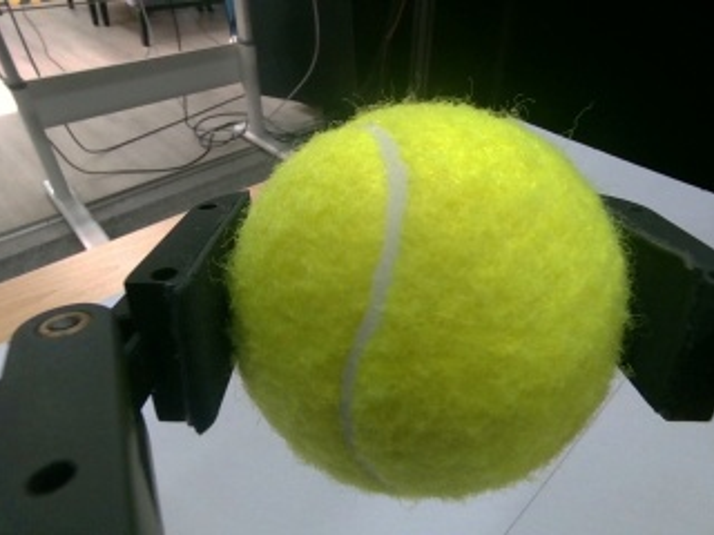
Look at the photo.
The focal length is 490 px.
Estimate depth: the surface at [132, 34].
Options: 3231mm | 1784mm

3231mm

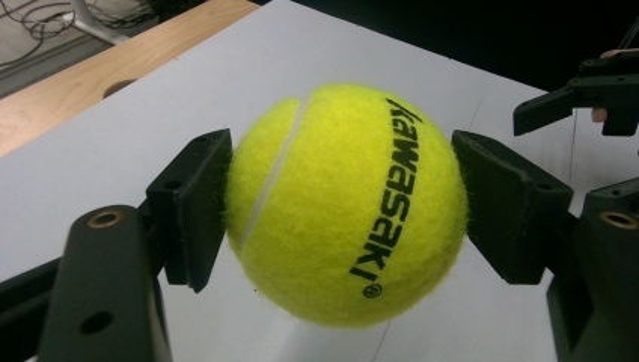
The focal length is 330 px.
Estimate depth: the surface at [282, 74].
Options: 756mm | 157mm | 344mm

344mm

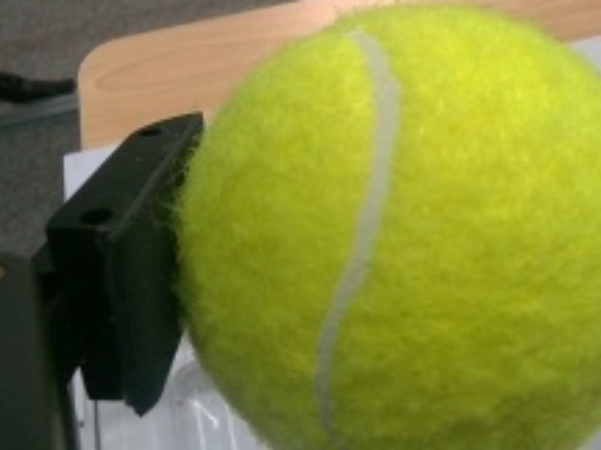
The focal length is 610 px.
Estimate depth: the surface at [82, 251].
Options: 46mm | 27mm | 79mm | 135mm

79mm

